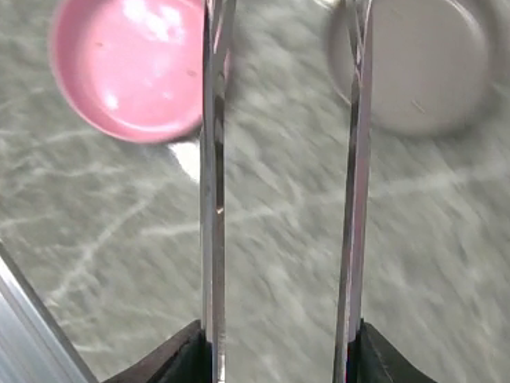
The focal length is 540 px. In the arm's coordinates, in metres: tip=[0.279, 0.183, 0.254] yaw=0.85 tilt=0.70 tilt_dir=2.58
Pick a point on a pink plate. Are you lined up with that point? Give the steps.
Pink plate: pixel (128, 24)
Where the gripper would land if lowered straight down: (340, 230)
Gap right in the image ≈ -0.143 m
Gap up in the image ≈ 0.140 m
Image right, in the arm's axes = (cos(yaw), sin(yaw)) = (cos(0.85), sin(0.85)) = (0.660, 0.751)
Image up, in the arm's axes = (-sin(yaw), cos(yaw)) = (-0.751, 0.660)
Move = gap right * image right + gap up * image up = -0.143 * (0.660, 0.751) + 0.140 * (-0.751, 0.660) = (-0.200, -0.015) m
Goal = tip + move = (0.279, 0.183) + (-0.200, -0.015) = (0.079, 0.168) m
Length of the move = sqrt((-0.200)^2 + (-0.015)^2) = 0.201 m
Lined up (within 0.02 m)? 0.201 >= 0.02, so no
